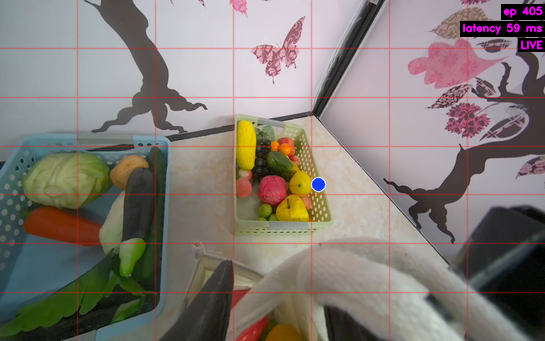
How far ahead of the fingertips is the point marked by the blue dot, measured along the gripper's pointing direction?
32.7 centimeters

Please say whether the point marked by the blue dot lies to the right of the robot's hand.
yep

